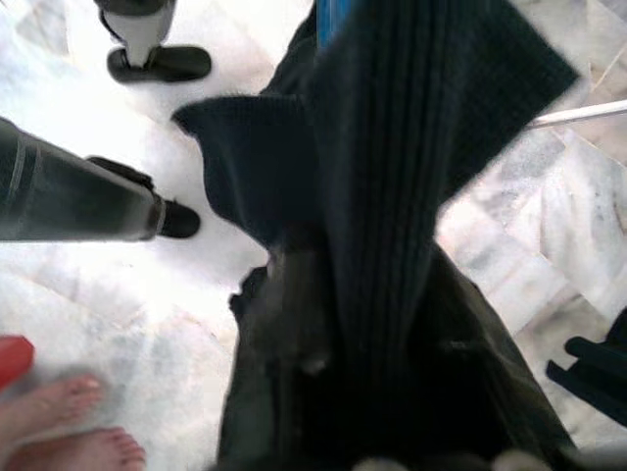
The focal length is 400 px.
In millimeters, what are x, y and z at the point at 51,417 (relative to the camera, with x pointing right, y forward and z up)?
(-450, 670, -322)

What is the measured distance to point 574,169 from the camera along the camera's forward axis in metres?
0.961

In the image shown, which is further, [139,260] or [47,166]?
[139,260]

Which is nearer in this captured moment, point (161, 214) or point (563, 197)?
point (161, 214)

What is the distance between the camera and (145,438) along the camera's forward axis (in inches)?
31.45

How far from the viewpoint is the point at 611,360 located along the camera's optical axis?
79.5 centimetres

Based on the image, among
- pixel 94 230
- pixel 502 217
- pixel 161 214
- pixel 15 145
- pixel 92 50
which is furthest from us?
pixel 502 217

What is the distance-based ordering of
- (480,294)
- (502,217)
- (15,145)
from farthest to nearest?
(502,217) → (15,145) → (480,294)

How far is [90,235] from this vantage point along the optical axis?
1.145 ft

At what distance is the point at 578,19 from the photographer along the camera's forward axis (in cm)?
96.4

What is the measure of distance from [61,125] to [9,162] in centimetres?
58.8

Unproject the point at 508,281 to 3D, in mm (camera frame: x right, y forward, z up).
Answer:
(468, 937, -123)

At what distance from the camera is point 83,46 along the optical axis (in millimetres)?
745

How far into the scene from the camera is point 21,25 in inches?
28.63

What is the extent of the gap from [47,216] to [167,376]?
0.602m

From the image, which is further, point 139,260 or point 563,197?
point 563,197

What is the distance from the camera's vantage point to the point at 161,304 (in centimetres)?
78.9

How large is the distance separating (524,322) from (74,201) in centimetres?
97.8

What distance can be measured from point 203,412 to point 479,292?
2.854 feet

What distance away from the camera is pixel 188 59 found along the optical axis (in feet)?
2.471

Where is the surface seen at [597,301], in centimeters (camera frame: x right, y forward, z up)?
(71.3, 98.0, -18.1)

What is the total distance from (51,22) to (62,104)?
153 mm

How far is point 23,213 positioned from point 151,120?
0.548 meters
